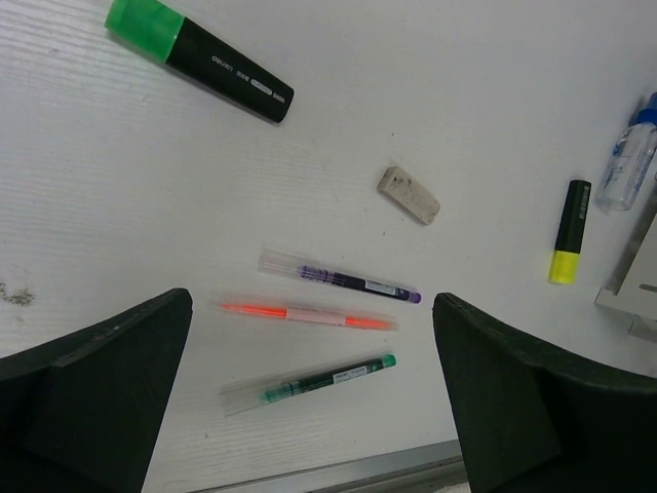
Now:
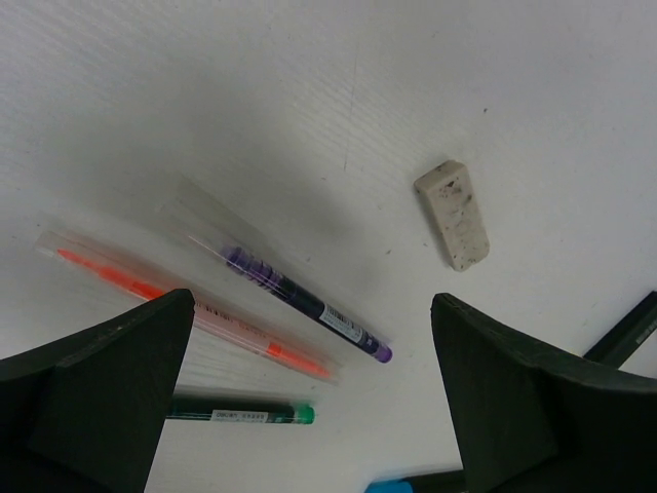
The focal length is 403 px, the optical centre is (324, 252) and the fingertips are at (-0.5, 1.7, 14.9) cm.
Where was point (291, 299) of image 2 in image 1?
[344, 283]
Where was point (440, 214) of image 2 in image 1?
[399, 197]
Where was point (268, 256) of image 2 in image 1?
[320, 265]
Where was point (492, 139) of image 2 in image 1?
[405, 145]
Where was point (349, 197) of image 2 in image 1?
[347, 213]
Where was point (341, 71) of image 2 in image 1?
[312, 154]
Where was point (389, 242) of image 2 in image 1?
[381, 228]
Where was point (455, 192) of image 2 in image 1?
[400, 182]
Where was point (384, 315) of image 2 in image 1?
[402, 273]
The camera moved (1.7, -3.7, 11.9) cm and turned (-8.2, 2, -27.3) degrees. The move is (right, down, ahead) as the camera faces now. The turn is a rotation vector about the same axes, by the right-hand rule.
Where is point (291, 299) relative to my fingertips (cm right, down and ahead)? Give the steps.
Match in image 1: (344, 283)
Lens distortion: small
With the camera's turn undone = (344, 283) rotated by (8.2, -2, 27.3) degrees = (327, 230)
Parallax in y = 230 - 299 = -69 px
Pixels from centre = 230 - 252 = -22 px
Depth = (focal length × move down - pixels from centre × move ahead) / parallax = (403 × (-3.7) - (-22) × 11.9) / (-69) = (-1491.1 - (-261.8)) / (-69) = -1229.3 / (-69) = 17.8 cm
Right of the camera = (x - centre x) × depth / focal length = (291 - 324) × 17.8 / 403 = -1.5 cm
Down from the camera = (y - centre y) × depth / focal length = (299 - 252) × 17.8 / 403 = 2.1 cm
Offset = (right, down, depth) - fingertips = (-1.5, 2.1, 17.8) - (-0.5, 1.7, 14.9) = (-1.0, 0.4, 2.9) cm
Between the fingers? no
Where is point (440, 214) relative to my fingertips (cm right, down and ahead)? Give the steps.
Match in image 1: (399, 197)
Lens distortion: small
With the camera's turn undone = (399, 197) rotated by (8.2, -2, 27.3) degrees = (417, 178)
Parallax in y = 178 - 214 = -36 px
Pixels from centre = 178 - 252 = -74 px
Depth = (focal length × move down - pixels from centre × move ahead) / parallax = (403 × (-3.7) - (-74) × 11.9) / (-36) = (-1491.1 - (-880.6)) / (-36) = -610.5 / (-36) = 17.0 cm
Right of the camera = (x - centre x) × depth / focal length = (440 - 324) × 17.0 / 403 = 4.9 cm
Down from the camera = (y - centre y) × depth / focal length = (214 - 252) × 17.0 / 403 = -1.6 cm
Offset = (right, down, depth) - fingertips = (4.9, -1.6, 17.0) - (-0.5, 1.7, 14.9) = (5.4, -3.3, 2.1) cm
Between the fingers? no
